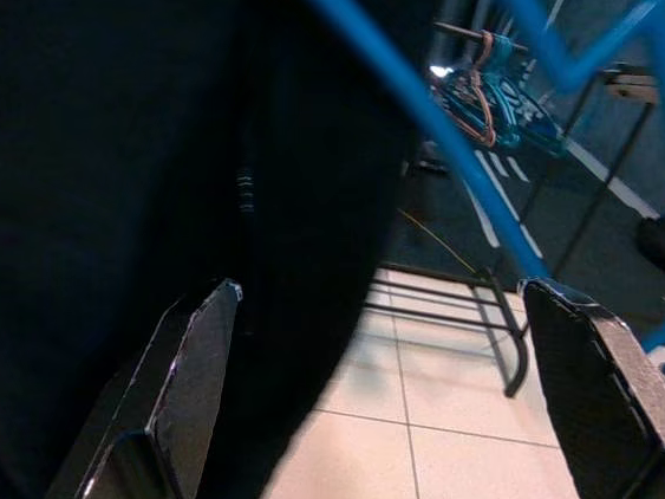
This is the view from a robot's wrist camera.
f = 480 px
Which is farther from the spot the photo was taken from, the surface at 639,402 or the surface at 212,289?
Looking at the surface at 639,402 and the surface at 212,289, the one further back is the surface at 212,289.

Could you estimate how far the surface at 581,400 is from the camera?
Along the camera's viewing axis, the surface at 581,400 is 82 mm out.

In this picture, how far from the camera is the surface at 619,468?
The photo places the surface at 619,468 at a depth of 71 mm.

Give me the depth of the surface at 204,313.
The z-distance from the camera to the surface at 204,313 is 91 mm.

Please tell me the depth of the surface at 571,396 as seen from the camera.
The range from the camera to the surface at 571,396 is 85 mm.

